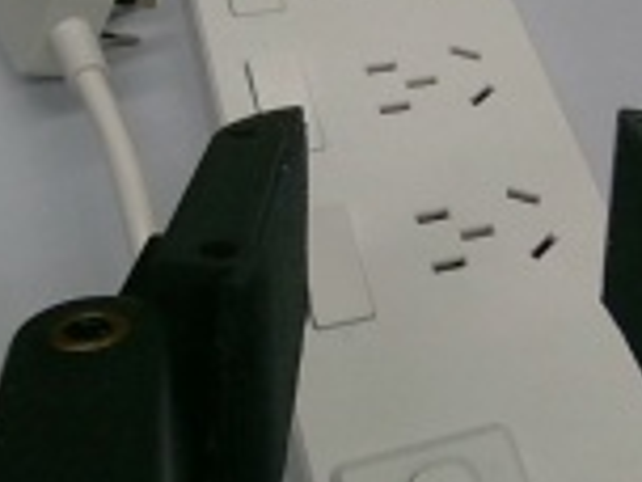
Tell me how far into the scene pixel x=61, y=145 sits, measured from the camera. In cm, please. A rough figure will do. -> 24 cm.
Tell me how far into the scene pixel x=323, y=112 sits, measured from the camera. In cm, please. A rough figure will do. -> 22 cm.
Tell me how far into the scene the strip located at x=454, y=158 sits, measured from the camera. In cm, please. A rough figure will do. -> 22 cm.
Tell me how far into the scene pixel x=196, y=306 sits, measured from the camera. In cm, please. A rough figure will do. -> 8 cm.
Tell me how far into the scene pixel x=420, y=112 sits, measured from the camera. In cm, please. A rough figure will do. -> 23 cm.
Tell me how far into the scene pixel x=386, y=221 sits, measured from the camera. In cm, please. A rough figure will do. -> 21 cm.
